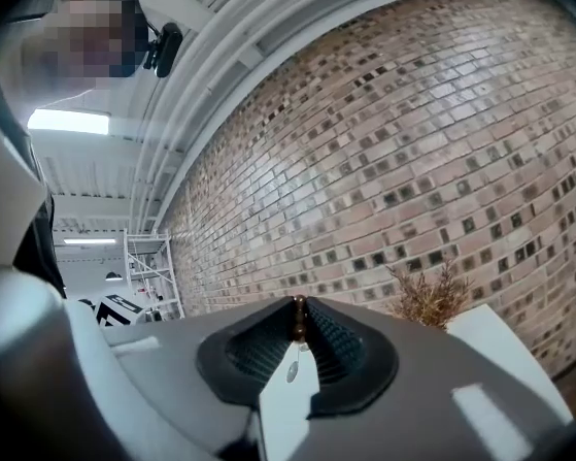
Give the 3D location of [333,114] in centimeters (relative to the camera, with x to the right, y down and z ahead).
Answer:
(19.5, -51.5, 57.3)

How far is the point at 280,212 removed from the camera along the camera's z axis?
75.9 centimetres

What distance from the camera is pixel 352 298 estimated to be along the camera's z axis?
558 mm

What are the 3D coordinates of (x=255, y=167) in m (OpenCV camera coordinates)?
(-0.198, -0.367, 0.868)

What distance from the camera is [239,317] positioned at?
0.245 ft

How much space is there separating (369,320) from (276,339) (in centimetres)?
5.6

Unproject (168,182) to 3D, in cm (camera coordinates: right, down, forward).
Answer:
(-211.2, -81.8, 232.2)

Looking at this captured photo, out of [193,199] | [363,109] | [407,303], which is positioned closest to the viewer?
[407,303]

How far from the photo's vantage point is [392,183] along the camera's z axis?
0.460 m

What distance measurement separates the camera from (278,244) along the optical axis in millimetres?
772

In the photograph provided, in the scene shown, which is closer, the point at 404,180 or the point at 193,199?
the point at 404,180

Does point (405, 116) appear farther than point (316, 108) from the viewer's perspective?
No

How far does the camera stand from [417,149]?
394 mm

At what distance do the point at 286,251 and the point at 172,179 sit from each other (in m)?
2.383

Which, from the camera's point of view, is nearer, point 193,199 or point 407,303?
point 407,303

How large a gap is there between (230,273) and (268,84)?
133.7 cm

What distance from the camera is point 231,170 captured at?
101.7 cm

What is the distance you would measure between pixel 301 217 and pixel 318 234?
11.5 cm

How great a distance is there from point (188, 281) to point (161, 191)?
6.644 ft

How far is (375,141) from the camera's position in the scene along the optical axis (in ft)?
1.578

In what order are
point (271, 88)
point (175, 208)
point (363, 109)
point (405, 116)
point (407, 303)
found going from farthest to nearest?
1. point (175, 208)
2. point (271, 88)
3. point (363, 109)
4. point (405, 116)
5. point (407, 303)

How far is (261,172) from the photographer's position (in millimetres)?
836

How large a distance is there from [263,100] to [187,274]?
1.837m
